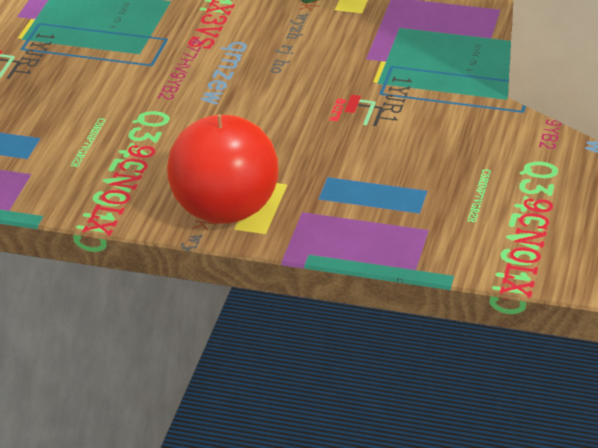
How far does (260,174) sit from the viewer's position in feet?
4.003

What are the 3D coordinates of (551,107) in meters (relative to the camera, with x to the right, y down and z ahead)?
(0.188, -0.087, 1.340)

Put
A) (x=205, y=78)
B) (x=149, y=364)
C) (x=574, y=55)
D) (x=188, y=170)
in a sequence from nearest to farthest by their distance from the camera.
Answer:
(x=188, y=170) → (x=574, y=55) → (x=205, y=78) → (x=149, y=364)

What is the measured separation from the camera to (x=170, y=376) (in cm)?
227.3

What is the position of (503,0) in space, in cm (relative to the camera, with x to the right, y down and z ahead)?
(16.7, -18.3, 147.7)

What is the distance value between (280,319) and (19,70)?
1.089 metres

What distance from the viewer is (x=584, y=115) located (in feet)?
4.330

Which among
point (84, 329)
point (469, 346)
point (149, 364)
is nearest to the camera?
point (84, 329)

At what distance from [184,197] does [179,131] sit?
0.130 m

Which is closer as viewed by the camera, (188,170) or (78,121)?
(188,170)

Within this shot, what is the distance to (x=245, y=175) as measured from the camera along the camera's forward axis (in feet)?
3.983

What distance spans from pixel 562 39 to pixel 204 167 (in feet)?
0.933

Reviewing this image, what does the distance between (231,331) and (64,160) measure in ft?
3.736

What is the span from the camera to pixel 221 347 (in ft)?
7.926

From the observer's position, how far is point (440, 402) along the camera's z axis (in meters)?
2.323

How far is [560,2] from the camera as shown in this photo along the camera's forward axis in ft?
4.208

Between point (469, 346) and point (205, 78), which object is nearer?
point (205, 78)

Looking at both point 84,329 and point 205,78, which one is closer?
point 205,78

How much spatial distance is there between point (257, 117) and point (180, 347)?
38.63 inches

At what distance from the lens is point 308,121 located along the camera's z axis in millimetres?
1350

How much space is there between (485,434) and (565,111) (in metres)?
1.008

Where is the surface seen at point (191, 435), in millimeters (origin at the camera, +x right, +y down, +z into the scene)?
(-137, 269, 2289)

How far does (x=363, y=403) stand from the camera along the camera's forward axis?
7.628 ft
